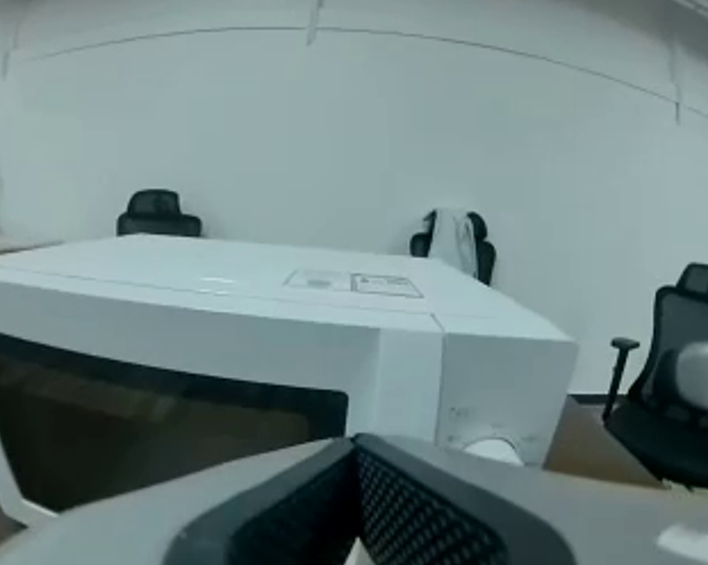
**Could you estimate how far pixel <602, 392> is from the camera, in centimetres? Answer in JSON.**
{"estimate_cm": 209.7}

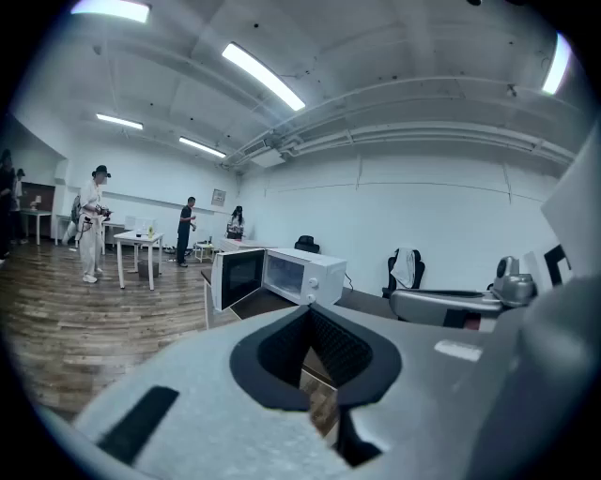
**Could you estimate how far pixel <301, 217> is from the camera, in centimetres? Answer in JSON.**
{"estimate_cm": 302.4}

